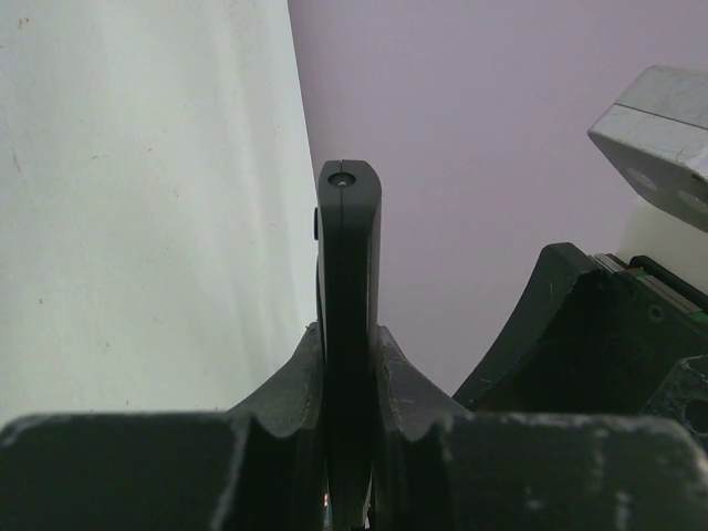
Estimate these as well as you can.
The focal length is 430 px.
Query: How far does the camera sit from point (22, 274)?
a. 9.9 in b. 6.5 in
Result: b
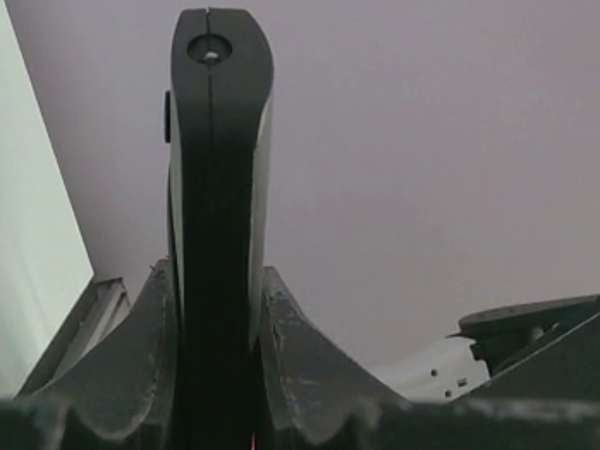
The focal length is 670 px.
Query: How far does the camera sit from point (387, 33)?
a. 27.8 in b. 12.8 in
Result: a
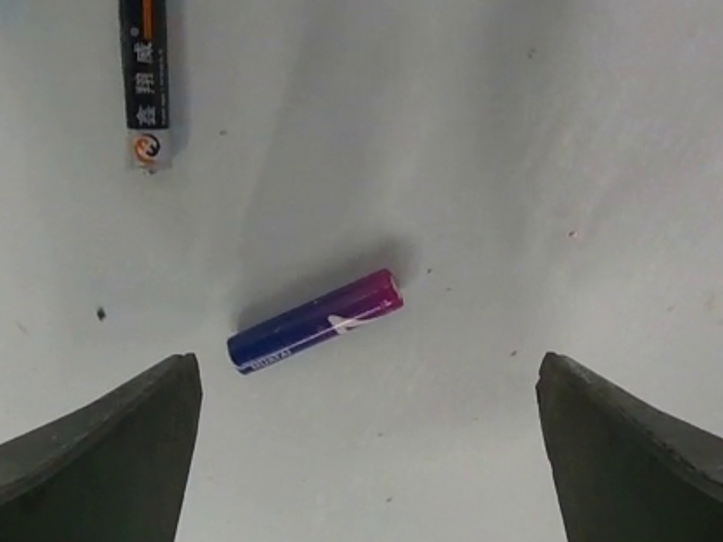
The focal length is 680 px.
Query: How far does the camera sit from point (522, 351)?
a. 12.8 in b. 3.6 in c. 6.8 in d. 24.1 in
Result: c
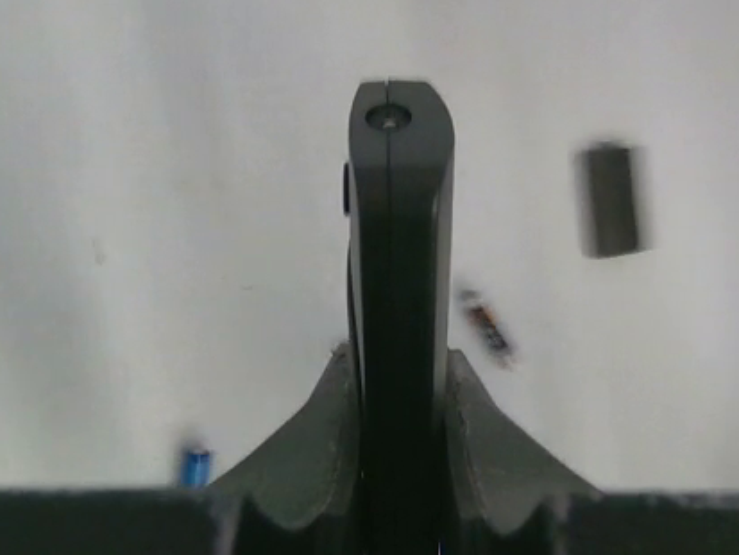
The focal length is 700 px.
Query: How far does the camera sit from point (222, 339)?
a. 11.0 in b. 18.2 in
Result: a
